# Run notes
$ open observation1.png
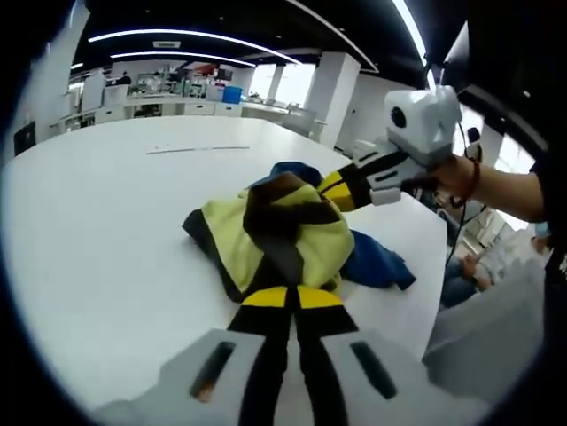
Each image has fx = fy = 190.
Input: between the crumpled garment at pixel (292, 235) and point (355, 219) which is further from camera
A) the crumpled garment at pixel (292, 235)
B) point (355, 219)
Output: B
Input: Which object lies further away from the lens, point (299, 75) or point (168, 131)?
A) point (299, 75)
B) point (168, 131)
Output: A
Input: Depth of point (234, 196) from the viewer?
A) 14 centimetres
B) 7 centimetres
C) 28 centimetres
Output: C
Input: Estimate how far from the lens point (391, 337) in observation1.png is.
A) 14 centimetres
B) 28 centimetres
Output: A
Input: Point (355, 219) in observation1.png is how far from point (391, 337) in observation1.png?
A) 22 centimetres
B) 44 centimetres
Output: A
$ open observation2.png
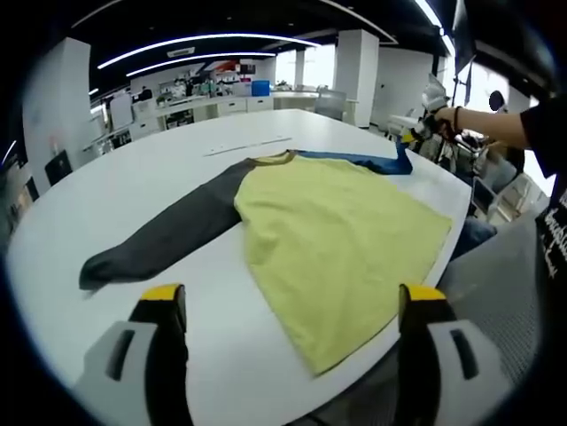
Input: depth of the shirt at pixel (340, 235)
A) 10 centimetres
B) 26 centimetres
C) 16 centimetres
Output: B
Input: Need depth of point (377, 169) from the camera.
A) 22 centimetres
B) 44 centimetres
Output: B
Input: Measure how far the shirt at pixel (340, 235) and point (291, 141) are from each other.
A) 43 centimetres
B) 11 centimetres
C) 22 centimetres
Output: A
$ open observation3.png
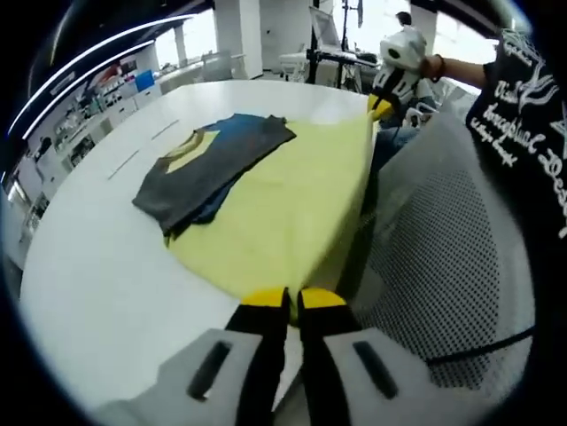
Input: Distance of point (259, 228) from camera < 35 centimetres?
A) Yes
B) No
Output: A
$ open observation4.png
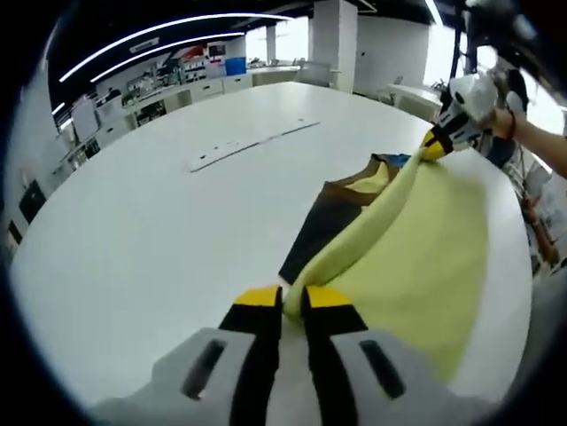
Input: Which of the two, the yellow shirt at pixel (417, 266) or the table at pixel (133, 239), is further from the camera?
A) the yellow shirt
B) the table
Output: B
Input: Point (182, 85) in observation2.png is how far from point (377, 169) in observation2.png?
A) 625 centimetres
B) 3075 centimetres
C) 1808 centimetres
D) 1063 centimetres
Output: A
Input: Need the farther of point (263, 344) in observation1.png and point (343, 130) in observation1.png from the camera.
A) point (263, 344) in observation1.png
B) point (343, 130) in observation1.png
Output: B
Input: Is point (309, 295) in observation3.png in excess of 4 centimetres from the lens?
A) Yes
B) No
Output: A
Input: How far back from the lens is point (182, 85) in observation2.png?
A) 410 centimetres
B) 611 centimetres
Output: A
